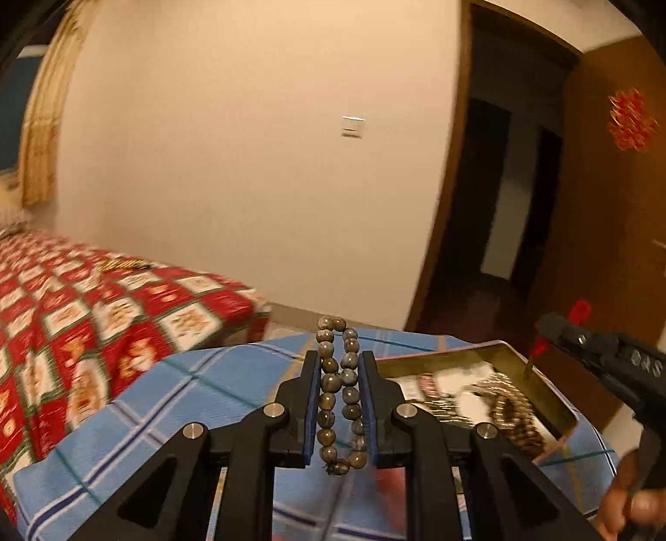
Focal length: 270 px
- is point column 394, row 362 further away than 0.5m from cam
- No.
- Please compare point column 531, row 182 and point column 370, row 153 and say which is nearer to the camera.
- Point column 370, row 153.
- What's the depth to point column 502, row 188?
- 2.365m.
- Measure point column 370, row 153 to point column 321, row 155, straight line.
- 0.219m.
- Which is at a greater distance from the camera, point column 312, row 375 or point column 321, row 155?
- Point column 321, row 155.
- what's the real distance point column 224, row 214 to point column 502, row 188
- 2.687m.
- For this image, determine the depth of point column 224, row 214.
- 1.283m.
- Straight-line distance, point column 394, row 362 to point column 312, row 375?
- 0.158m.
